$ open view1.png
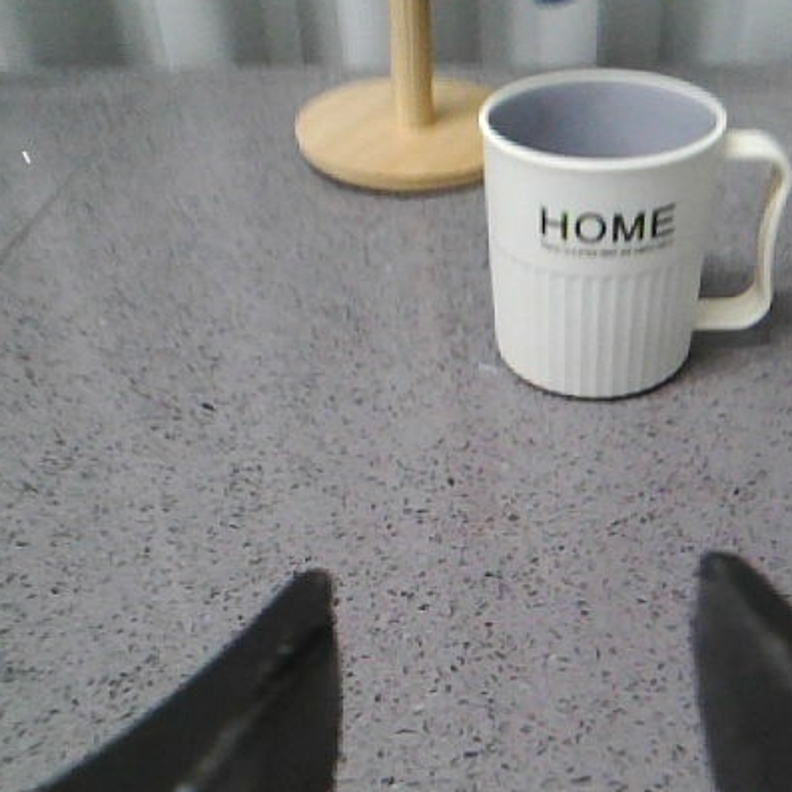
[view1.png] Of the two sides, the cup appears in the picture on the right.
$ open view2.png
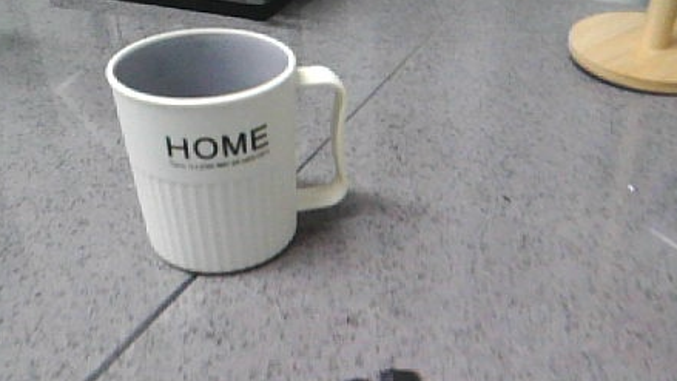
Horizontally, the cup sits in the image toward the left.
